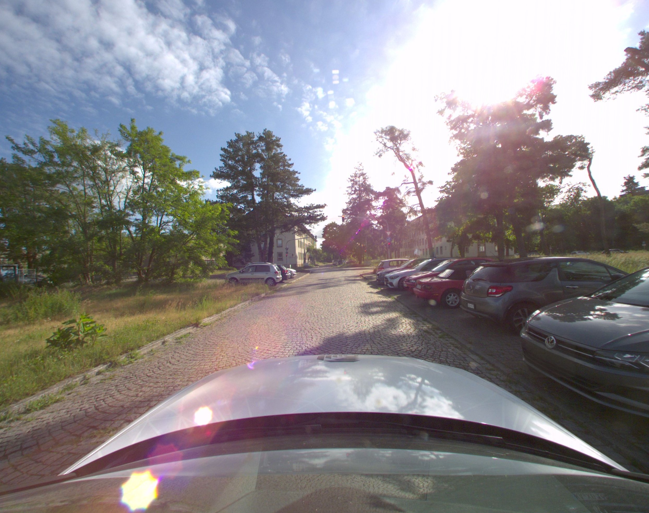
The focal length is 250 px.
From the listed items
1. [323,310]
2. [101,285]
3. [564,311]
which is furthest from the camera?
[101,285]

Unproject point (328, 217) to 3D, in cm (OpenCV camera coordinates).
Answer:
(60, -555, 3663)

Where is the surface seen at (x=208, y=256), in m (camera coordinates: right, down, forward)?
(-8.04, 0.00, 17.94)

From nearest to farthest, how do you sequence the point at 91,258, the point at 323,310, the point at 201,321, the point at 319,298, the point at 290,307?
the point at 201,321 < the point at 323,310 < the point at 290,307 < the point at 319,298 < the point at 91,258

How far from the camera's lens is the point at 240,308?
9.35 meters

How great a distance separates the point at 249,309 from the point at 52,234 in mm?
13861

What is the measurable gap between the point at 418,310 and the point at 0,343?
9688 mm

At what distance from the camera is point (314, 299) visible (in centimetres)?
1020

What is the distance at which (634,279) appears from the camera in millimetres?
3166

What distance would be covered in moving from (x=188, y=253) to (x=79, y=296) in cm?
709

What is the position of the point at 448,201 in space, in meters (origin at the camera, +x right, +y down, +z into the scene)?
(8.95, -3.87, 17.79)

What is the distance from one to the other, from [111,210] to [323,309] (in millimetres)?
16024

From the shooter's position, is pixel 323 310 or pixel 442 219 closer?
pixel 323 310

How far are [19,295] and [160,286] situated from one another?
5.06 metres

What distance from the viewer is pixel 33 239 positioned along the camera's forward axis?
13.8 meters

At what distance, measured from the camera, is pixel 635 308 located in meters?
2.50

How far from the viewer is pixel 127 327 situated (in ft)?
19.0

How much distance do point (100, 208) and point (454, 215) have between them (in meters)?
21.6

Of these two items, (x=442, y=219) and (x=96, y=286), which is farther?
(x=442, y=219)

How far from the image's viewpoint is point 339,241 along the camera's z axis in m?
75.1

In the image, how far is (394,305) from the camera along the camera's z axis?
845 cm

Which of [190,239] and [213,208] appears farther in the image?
[213,208]

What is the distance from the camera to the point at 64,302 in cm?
873
